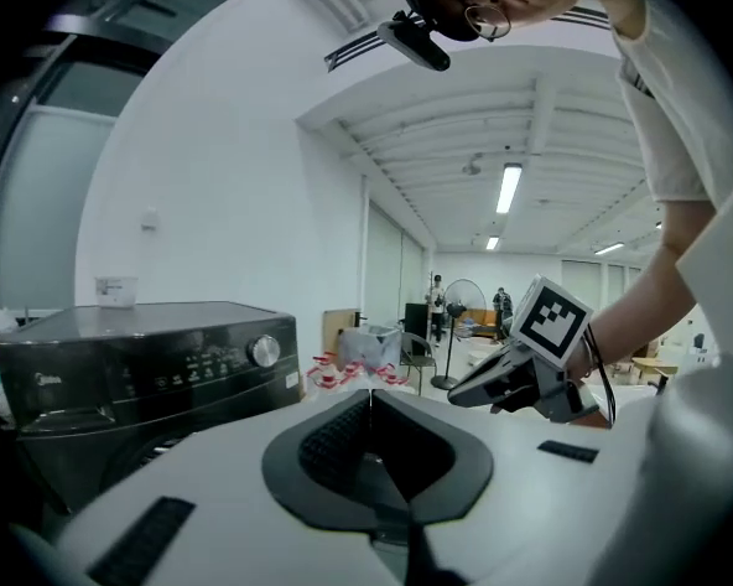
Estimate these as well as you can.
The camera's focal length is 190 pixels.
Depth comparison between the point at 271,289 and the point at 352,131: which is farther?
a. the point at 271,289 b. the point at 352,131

b

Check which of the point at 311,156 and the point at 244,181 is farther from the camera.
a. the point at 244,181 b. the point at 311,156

b

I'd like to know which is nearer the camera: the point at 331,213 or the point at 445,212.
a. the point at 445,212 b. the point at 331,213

b

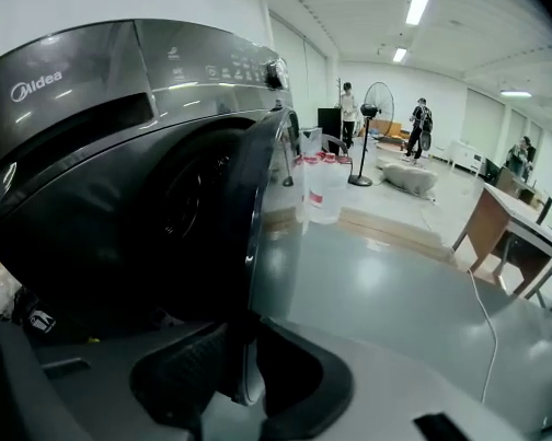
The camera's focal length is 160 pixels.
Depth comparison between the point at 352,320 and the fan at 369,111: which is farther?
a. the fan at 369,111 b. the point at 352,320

a

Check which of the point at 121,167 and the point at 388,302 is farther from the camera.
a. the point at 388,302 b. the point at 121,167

a

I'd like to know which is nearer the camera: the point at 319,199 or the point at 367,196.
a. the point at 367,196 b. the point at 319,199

b

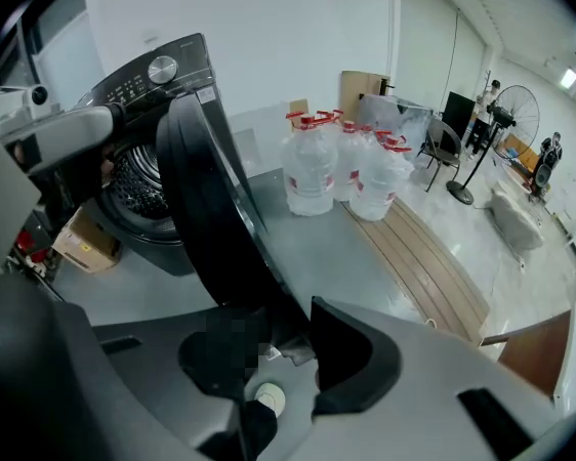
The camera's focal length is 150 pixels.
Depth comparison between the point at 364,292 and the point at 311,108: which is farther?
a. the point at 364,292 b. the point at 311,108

b

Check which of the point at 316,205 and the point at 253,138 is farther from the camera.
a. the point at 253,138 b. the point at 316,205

a

